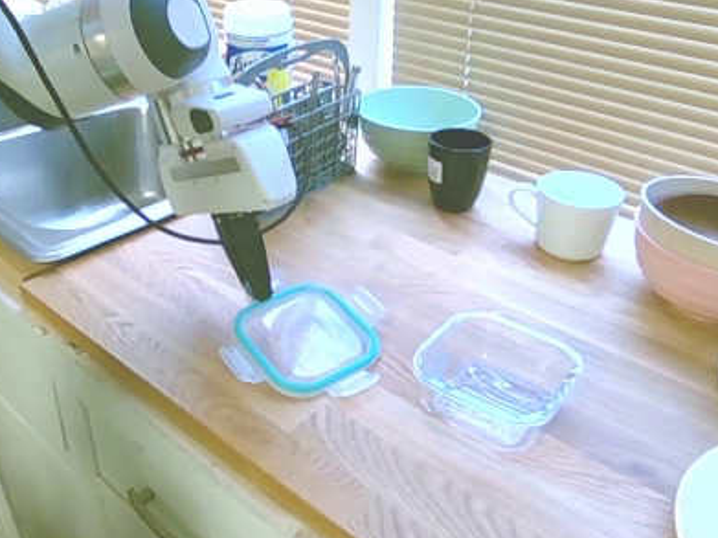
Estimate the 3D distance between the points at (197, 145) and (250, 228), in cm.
9.9
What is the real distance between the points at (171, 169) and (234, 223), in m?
0.105
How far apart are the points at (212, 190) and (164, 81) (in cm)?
14.4
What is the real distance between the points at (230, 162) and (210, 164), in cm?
3.8
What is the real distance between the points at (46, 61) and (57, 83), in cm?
1.9
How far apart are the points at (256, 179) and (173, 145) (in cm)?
14.5
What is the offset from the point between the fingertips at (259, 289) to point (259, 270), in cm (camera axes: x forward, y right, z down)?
-1.5, 0.1, -2.0
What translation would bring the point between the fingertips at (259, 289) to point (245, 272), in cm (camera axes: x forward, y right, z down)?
-1.0, -1.4, -1.8
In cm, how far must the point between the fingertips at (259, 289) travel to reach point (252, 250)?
4.8
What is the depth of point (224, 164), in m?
0.682
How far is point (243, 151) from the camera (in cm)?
63.4
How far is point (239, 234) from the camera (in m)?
0.722
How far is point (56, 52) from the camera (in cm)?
58.1
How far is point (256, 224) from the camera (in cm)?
72.9
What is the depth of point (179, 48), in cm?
58.4
